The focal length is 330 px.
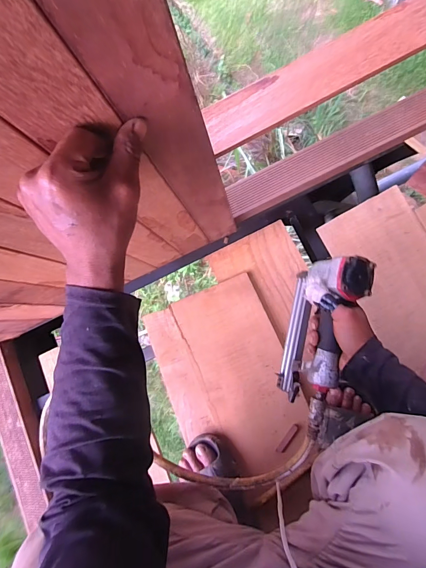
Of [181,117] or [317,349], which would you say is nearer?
[181,117]

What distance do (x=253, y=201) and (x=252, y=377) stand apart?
0.368 meters

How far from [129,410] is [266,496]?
0.476 metres

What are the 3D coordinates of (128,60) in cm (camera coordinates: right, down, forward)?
(-5.7, -15.1, 21.5)

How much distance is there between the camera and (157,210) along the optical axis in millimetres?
457

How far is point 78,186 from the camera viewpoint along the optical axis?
9.28 inches

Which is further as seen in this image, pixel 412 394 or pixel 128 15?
pixel 412 394

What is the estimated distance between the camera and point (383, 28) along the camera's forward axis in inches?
15.02

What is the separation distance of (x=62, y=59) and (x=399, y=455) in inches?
14.82

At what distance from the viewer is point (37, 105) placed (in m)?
0.220

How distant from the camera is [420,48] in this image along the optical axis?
1.222ft

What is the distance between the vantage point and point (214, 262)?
732 millimetres

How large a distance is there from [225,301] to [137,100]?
502 millimetres

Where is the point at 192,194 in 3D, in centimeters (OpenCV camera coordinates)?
(-2.8, -12.7, 45.9)

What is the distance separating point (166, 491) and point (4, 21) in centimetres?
62.5

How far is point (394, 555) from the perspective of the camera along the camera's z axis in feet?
0.825

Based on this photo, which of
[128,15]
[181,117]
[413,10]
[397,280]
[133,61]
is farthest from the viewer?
[397,280]

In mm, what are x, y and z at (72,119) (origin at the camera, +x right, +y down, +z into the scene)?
(-106, -124, 244)

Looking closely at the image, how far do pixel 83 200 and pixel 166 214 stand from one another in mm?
247

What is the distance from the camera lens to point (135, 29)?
0.646 feet

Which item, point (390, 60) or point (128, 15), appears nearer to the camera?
point (128, 15)

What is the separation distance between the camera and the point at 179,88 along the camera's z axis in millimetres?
256

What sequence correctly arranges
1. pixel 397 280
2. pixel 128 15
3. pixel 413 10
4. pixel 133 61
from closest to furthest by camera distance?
1. pixel 128 15
2. pixel 133 61
3. pixel 413 10
4. pixel 397 280
